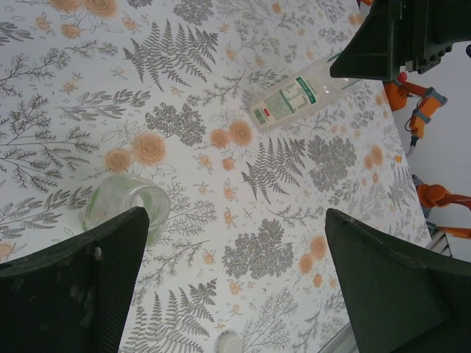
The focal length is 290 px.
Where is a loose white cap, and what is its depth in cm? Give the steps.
Location: (230, 343)
Edges: (215, 341), (243, 341)
Apparent span = 243 - 215 = 28 px
Physical span: about 3.9 cm
Distance = focal length * physical span / apparent span = 290 * 3.9 / 28 = 40.4 cm
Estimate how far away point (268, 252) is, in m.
0.439
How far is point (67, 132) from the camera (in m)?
0.318
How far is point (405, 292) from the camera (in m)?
0.076
